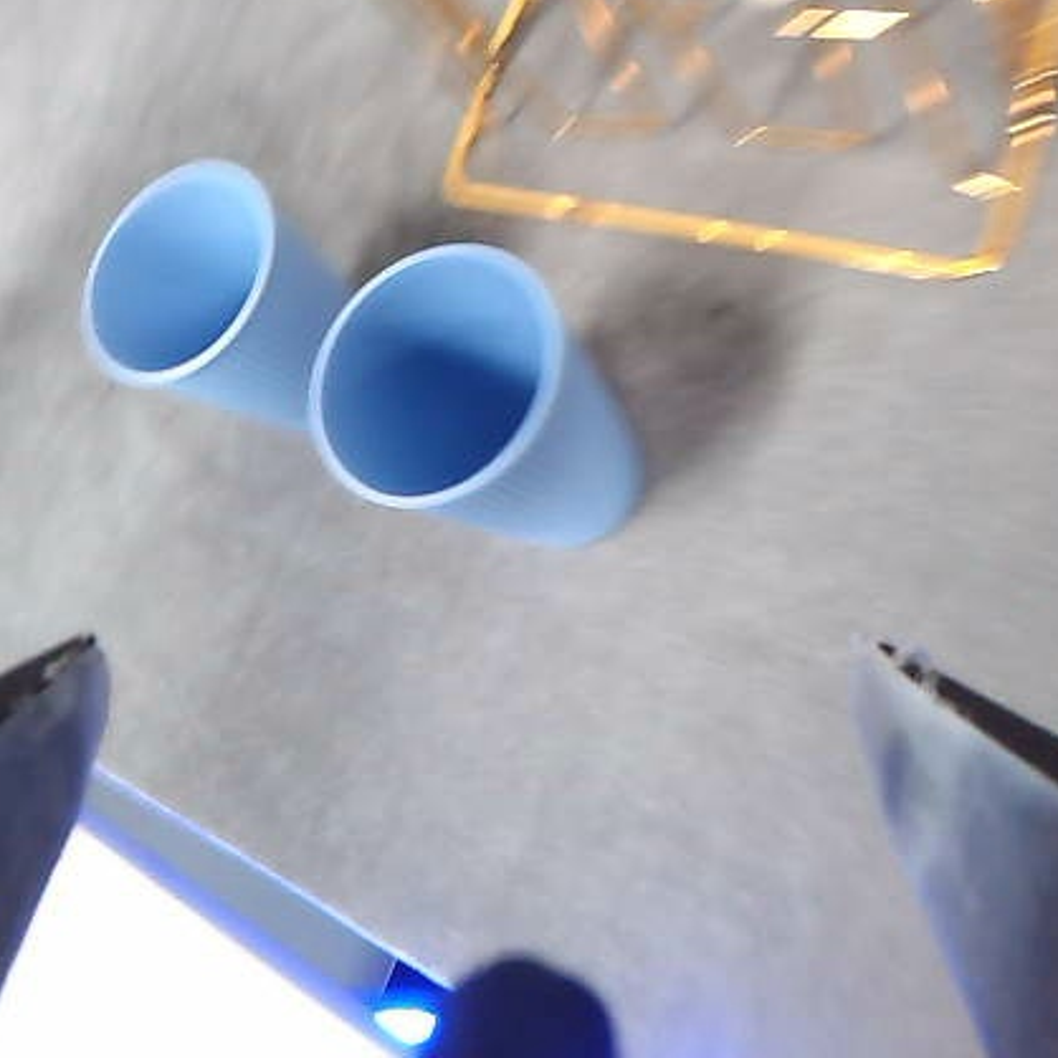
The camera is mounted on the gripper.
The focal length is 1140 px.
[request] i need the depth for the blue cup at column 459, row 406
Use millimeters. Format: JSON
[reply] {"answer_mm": 413}
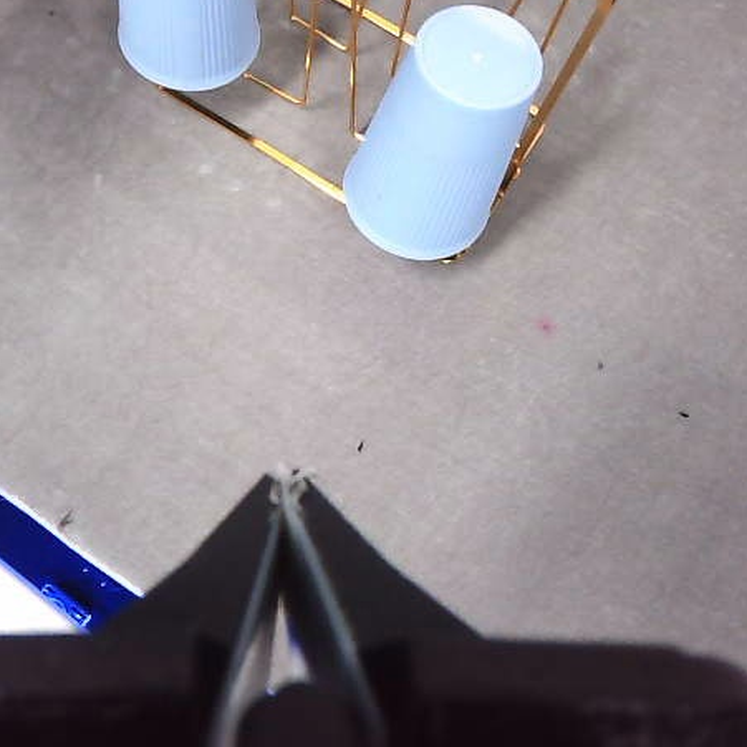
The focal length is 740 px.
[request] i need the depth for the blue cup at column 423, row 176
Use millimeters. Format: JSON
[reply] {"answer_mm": 354}
